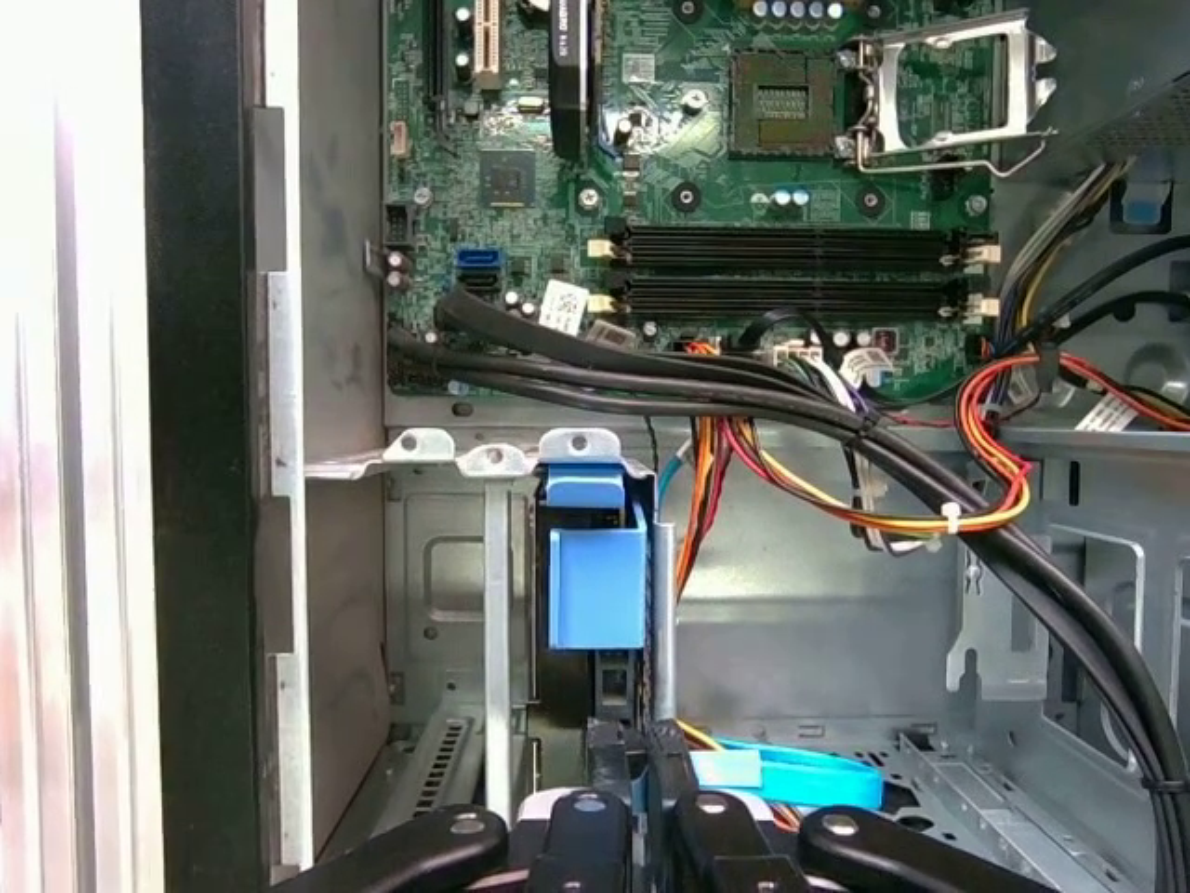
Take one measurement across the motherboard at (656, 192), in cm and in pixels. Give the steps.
Real size ~ 24.2 cm
Endpoints: (387, 186), (989, 200)
Apparent size = sqrt((989 - 387)**2 + (200 - 186)**2) = 602 px
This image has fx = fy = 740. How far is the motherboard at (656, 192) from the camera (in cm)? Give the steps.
Depth = focal length * real size / apparent size = 740 * 24.2 / 602 = 29.7 cm
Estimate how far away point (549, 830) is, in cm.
10.3
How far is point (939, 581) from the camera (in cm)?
32.3
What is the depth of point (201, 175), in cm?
13.7
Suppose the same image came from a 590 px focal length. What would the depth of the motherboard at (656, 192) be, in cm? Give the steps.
Depth = focal length * real size / apparent size = 590 * 24.2 / 602 = 23.7 cm
